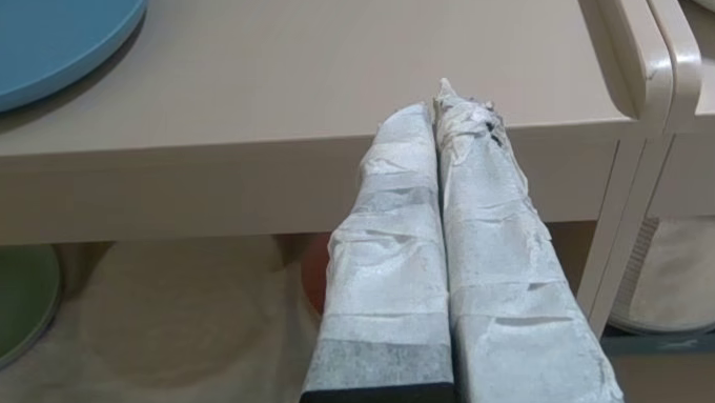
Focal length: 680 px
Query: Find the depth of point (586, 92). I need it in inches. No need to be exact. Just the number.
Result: 14
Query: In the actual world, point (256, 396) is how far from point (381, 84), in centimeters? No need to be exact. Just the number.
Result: 47
